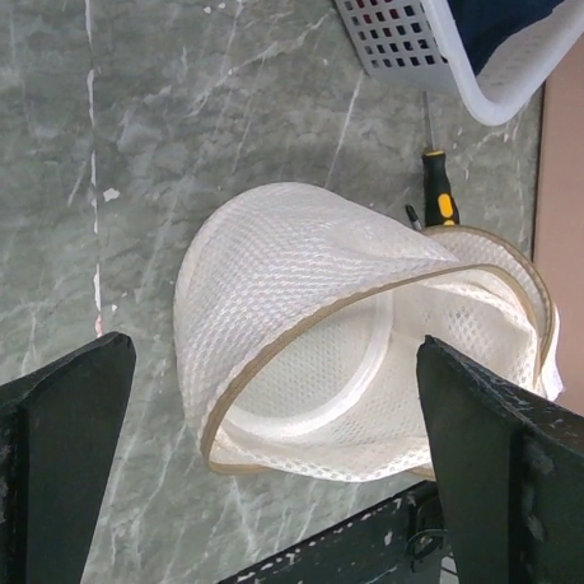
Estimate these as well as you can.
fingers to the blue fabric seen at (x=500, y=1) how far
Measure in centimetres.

32.9 cm

